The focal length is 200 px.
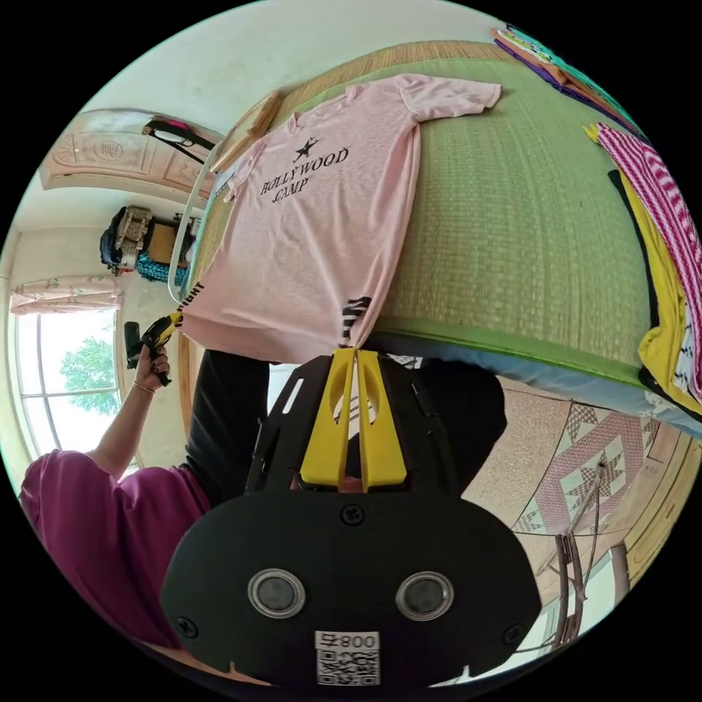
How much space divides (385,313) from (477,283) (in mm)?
99

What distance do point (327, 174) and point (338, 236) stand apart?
14.7 cm

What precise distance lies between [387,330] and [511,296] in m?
0.13

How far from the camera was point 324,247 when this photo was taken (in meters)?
0.25

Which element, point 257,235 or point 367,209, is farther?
point 257,235

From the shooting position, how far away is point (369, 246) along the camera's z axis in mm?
219

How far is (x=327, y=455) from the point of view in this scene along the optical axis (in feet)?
0.21

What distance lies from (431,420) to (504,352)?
0.13m

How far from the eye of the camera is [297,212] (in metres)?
0.28

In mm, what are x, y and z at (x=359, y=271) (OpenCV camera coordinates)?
(7, -95, 220)

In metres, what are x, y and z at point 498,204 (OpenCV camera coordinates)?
(0.149, -0.155, 0.143)

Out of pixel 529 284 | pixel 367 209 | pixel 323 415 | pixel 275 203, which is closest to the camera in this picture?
pixel 323 415

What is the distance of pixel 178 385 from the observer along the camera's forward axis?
83.76 inches

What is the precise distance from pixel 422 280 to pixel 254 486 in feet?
0.68

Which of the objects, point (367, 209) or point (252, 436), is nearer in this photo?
point (367, 209)

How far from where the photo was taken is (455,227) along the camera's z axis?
0.559 feet

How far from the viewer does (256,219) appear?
356 mm

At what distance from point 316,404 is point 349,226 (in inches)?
9.52

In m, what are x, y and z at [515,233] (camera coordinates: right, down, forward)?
(0.156, -0.117, 0.138)

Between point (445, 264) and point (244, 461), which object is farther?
point (244, 461)

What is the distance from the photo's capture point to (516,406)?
1.724 feet

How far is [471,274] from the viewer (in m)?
0.17

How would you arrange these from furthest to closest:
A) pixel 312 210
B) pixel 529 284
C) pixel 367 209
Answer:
1. pixel 312 210
2. pixel 367 209
3. pixel 529 284
